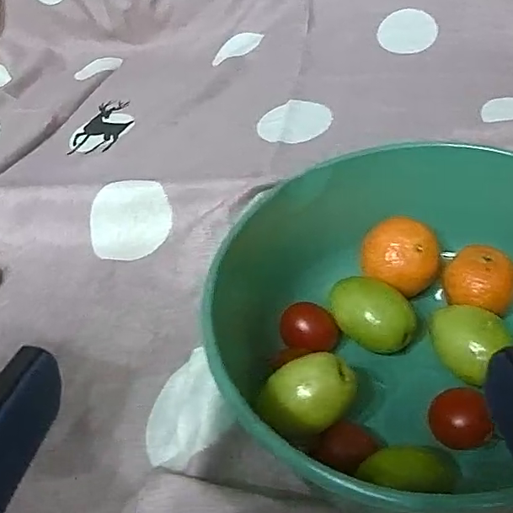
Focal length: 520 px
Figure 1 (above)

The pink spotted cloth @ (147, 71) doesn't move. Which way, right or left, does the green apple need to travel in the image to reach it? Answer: Left
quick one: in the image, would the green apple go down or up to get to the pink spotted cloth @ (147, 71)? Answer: Up
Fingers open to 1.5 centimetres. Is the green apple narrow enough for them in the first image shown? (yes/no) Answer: No
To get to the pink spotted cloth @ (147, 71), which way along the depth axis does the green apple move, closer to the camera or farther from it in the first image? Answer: Farther
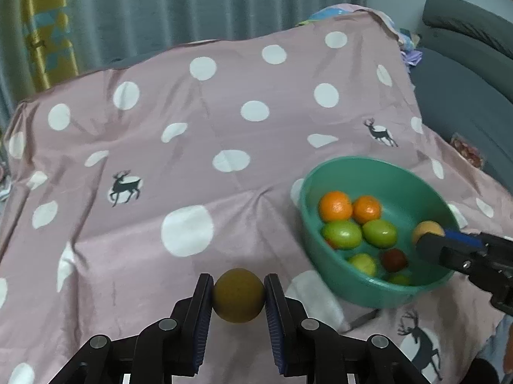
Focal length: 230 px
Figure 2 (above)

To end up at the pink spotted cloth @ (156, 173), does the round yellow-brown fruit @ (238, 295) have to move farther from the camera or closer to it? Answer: Farther
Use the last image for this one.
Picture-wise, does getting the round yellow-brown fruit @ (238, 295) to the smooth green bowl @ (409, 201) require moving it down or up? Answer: Up
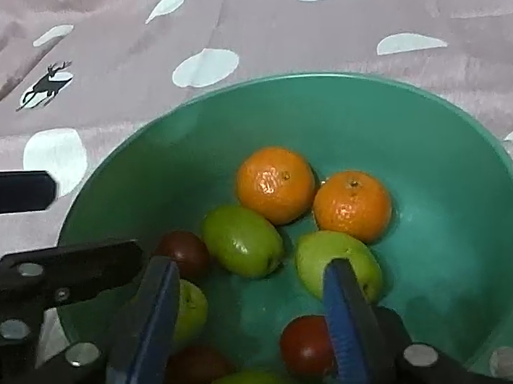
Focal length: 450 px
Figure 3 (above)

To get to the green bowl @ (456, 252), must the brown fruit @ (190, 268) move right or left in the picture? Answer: Right
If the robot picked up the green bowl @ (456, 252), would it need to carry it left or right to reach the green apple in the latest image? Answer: Left
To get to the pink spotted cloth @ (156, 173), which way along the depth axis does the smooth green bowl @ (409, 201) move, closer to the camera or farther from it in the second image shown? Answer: Farther
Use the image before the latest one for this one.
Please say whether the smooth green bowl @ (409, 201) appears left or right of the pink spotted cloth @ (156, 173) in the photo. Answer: Right
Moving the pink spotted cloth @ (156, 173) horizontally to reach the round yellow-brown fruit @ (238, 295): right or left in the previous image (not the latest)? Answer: Right
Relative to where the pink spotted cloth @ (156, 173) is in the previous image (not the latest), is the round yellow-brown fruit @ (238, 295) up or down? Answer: Down
